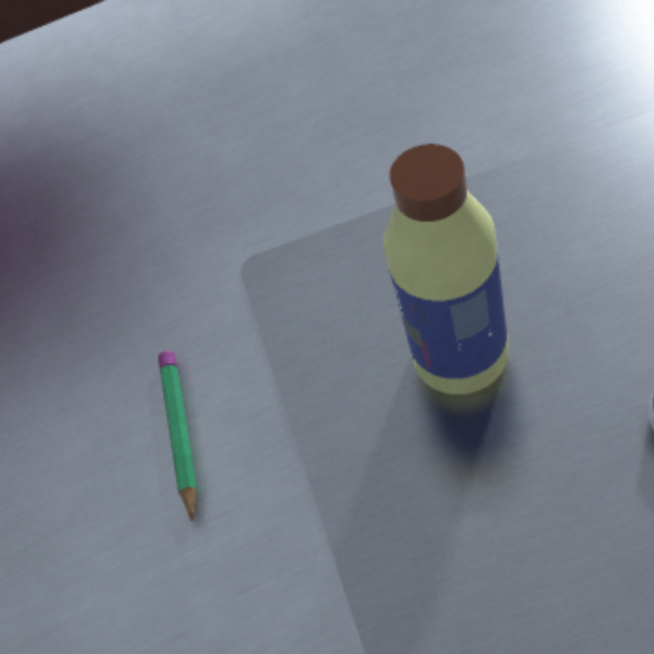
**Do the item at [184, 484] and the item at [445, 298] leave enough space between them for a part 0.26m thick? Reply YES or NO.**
NO

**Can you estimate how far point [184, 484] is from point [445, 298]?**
0.16m

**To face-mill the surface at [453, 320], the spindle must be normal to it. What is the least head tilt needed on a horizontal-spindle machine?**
0°

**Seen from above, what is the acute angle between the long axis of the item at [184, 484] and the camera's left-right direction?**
78°

